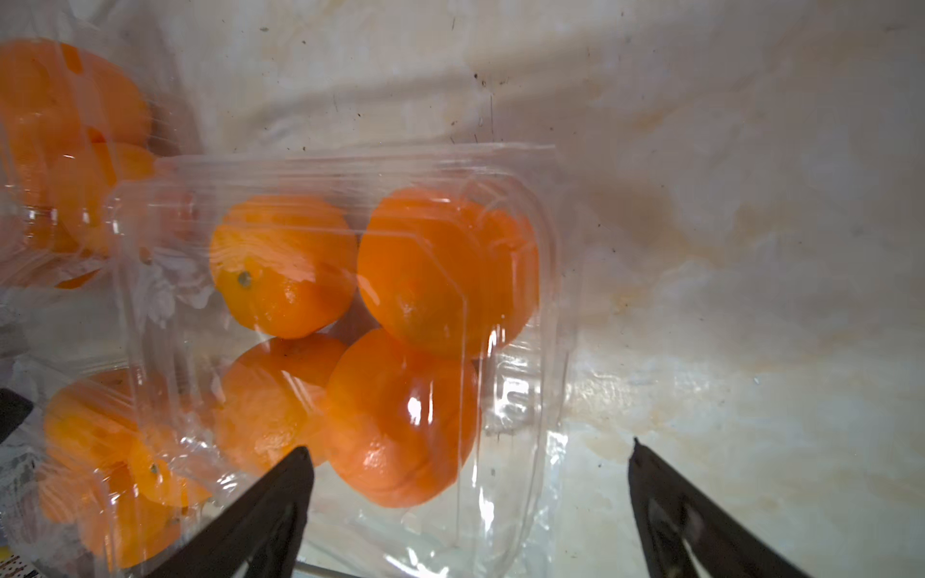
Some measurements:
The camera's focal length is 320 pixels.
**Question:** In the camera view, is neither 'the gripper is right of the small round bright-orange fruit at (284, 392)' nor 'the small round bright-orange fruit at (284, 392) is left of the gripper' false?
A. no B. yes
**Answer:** B. yes

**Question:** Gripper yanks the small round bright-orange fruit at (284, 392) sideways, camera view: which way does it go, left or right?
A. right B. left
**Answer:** A. right

